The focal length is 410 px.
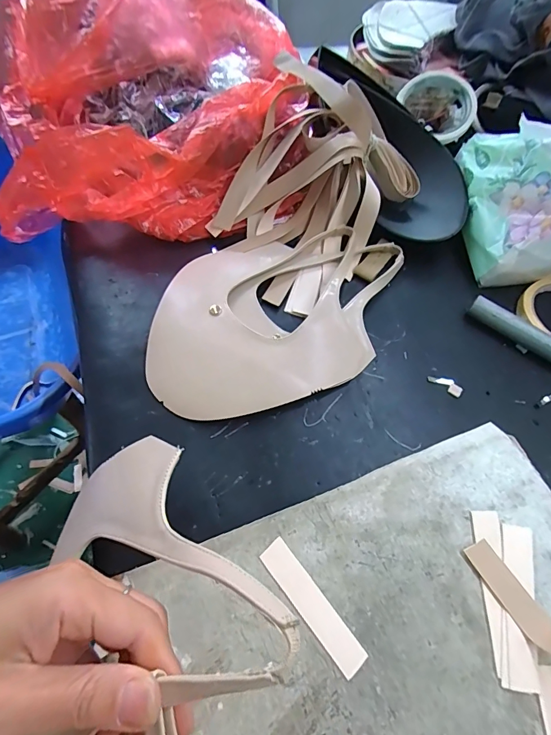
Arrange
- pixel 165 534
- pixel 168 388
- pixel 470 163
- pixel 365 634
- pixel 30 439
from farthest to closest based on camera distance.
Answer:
pixel 30 439, pixel 470 163, pixel 168 388, pixel 365 634, pixel 165 534

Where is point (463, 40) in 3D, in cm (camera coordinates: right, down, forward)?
(24.5, -42.6, 52.9)

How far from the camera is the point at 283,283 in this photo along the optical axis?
15.24 inches

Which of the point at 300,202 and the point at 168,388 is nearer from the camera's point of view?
the point at 168,388

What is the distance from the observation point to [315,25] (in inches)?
49.63

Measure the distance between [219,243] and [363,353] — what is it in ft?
0.599

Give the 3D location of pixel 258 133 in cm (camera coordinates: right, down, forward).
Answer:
(-1.7, -23.7, 41.1)

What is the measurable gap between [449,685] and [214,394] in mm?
231

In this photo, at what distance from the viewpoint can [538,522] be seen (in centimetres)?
27.3

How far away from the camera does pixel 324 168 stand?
39.2cm

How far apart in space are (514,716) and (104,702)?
0.215 m

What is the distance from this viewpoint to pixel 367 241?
41.2cm

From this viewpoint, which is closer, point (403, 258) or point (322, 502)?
point (322, 502)

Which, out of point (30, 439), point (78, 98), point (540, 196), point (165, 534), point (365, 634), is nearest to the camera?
point (165, 534)

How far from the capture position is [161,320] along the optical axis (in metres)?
0.346

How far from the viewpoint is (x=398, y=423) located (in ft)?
1.092

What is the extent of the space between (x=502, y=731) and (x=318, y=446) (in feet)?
0.617

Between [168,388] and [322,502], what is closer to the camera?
[322,502]

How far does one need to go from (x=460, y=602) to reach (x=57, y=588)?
0.223 meters

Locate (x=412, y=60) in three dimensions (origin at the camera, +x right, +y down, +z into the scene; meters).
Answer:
(0.168, -0.376, 0.496)

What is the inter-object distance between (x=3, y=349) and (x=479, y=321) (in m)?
0.655

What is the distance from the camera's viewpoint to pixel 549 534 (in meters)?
0.270

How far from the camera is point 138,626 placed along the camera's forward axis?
16.5 cm
